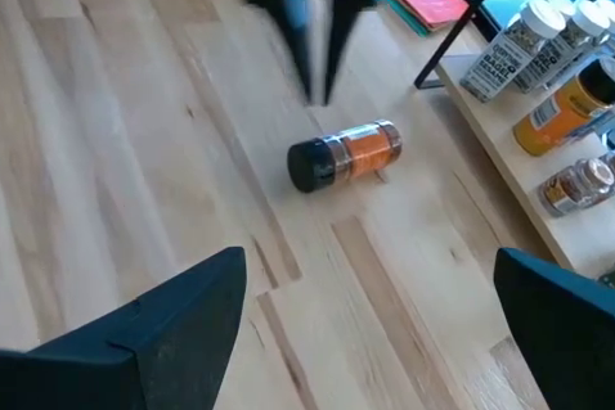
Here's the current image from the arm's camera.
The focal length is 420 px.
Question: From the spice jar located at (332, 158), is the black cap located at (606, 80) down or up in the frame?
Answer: up

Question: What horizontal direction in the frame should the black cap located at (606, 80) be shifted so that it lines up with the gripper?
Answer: left

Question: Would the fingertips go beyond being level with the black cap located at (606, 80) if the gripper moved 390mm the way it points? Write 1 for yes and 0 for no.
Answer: 1

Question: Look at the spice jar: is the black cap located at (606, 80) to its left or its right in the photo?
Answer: right

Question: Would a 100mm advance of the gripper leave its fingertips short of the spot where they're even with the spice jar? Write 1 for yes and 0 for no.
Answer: 1

